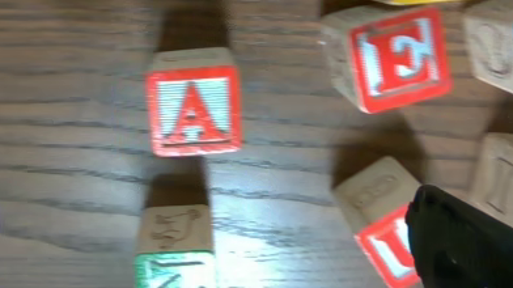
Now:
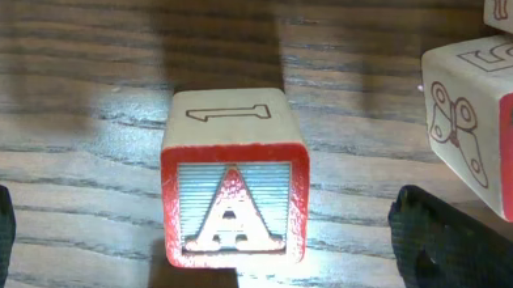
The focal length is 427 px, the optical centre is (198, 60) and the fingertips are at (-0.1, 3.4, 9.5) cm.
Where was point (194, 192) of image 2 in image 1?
[168, 103]
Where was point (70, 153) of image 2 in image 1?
[84, 102]
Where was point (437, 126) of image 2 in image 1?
[331, 66]
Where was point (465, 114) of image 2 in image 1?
[340, 50]
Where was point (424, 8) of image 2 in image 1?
out of view
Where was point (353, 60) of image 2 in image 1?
[275, 26]
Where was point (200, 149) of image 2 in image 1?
[170, 72]
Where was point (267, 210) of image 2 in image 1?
[215, 113]
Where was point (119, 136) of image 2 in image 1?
[119, 88]
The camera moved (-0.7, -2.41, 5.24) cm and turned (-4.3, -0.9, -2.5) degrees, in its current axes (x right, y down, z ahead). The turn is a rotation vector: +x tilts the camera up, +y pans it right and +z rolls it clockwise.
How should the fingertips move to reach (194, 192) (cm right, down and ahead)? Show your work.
Same point in image 1: (168, 103)
Lens distortion: small
Without the rotation = (168, 103) rotated by (4.3, 0.9, 2.5) degrees = (174, 70)
Shift in y = 70 - 192 = -122 px
Pixels from centre = 70 - 60 = 10 px
Depth = (focal length × move down - pixels from centre × move ahead) / shift = (427 × (-2.41) - 10 × 5.24) / (-122) = (-1029.07 - 52.4) / (-122) = -1081.47 / (-122) = 8.9 cm
Right of the camera = (x - centre x) × depth / focal length = (194 - 198) × 8.9 / 427 = -0.1 cm
Down from the camera = (y - centre y) × depth / focal length = (192 - 60) × 8.9 / 427 = 2.8 cm
From the fingertips = (right, down, depth) - fingertips = (-0.1, 2.8, 8.9) - (-0.1, 3.4, 9.5) = (0.0, -0.6, -0.6) cm
If I closed now, would that point be between the fingertips? yes
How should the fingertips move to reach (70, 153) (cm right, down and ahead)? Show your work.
Same point in image 1: (84, 102)
Lens distortion: small
Without the rotation = (84, 102) rotated by (4.3, 0.9, 2.5) degrees = (91, 65)
Shift in y = 65 - 153 = -88 px
Pixels from centre = 65 - 60 = 5 px
Depth = (focal length × move down - pixels from centre × move ahead) / shift = (427 × (-2.41) - 5 × 5.24) / (-88) = (-1029.07 - 26.2) / (-88) = -1055.27 / (-88) = 12.0 cm
Right of the camera = (x - centre x) × depth / focal length = (70 - 198) × 12.0 / 427 = -3.6 cm
Down from the camera = (y - centre y) × depth / focal length = (153 - 60) × 12.0 / 427 = 2.6 cm
From the fingertips = (right, down, depth) - fingertips = (-3.6, 2.6, 12.0) - (-0.1, 3.4, 9.5) = (-3.5, -0.8, 2.5) cm
If I closed now, would that point be between the fingertips? no
